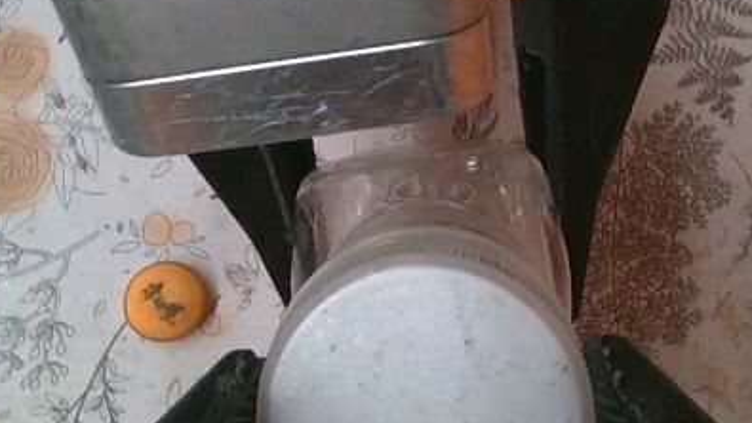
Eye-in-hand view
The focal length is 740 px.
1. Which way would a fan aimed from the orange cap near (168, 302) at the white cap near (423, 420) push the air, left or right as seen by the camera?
right
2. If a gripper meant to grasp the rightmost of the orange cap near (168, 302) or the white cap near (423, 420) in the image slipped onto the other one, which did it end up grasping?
the orange cap
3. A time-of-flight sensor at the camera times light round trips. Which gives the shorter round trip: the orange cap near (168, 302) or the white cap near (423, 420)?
the white cap
